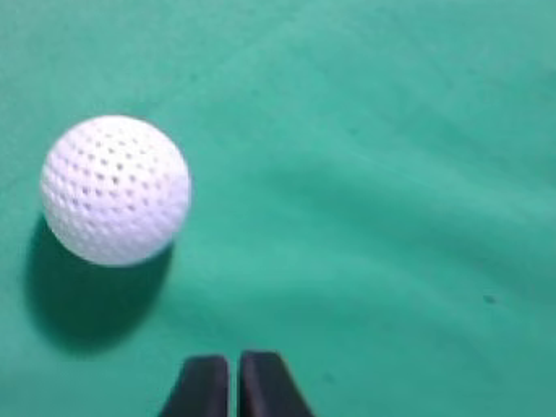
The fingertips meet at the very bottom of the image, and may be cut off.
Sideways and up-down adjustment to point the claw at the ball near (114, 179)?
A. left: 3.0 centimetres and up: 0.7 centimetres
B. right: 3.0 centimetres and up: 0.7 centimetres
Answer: A
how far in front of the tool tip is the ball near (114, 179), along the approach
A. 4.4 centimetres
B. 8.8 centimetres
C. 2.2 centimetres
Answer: B
